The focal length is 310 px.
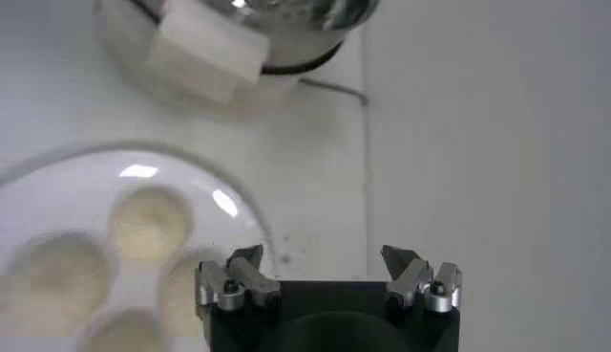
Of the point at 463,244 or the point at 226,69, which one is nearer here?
the point at 226,69

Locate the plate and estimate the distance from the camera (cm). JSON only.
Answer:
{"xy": [229, 187], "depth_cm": 40.2}

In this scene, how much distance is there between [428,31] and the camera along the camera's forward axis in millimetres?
540

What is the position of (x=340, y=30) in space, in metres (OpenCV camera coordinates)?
(0.033, -0.154, 0.327)

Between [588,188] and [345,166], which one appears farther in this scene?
[345,166]

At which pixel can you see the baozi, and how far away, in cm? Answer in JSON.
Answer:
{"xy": [142, 225], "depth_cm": 35.3}

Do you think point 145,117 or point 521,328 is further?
point 145,117

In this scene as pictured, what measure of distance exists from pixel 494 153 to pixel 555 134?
69mm

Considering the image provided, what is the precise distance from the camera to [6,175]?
311 mm

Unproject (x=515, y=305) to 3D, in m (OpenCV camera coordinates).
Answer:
(0.218, 0.135, 0.328)

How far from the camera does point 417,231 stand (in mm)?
471

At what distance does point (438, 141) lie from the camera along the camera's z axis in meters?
0.47

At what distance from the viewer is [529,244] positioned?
0.33 meters

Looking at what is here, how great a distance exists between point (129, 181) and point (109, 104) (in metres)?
0.10

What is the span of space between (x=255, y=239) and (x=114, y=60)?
0.913ft

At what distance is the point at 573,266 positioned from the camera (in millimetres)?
299

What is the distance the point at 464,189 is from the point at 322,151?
0.21m

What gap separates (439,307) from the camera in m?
0.14

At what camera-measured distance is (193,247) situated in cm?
37.2
